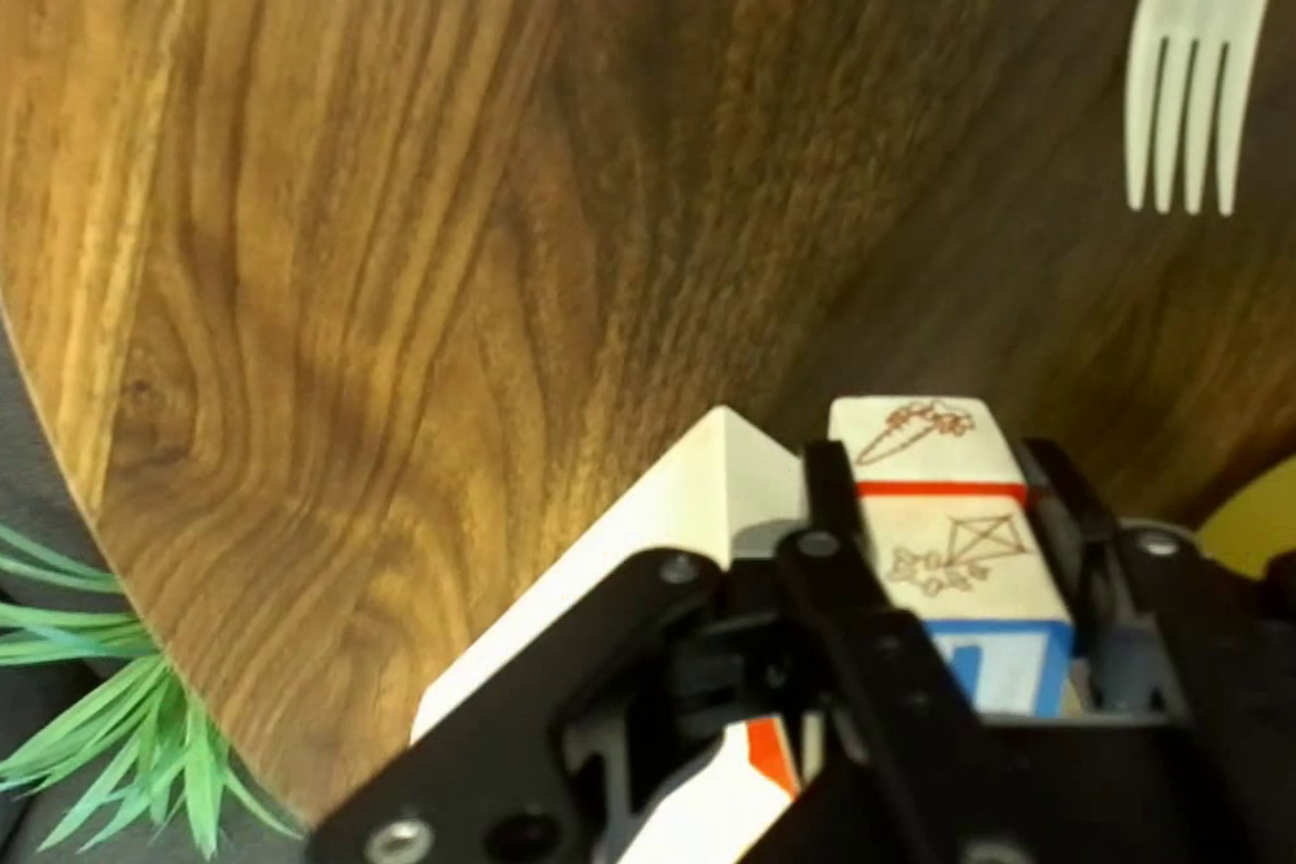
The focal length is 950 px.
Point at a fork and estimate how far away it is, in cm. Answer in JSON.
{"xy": [1195, 35], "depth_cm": 18.7}
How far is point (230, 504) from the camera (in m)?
0.24
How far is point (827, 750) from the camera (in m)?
0.10
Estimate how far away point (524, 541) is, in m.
0.25
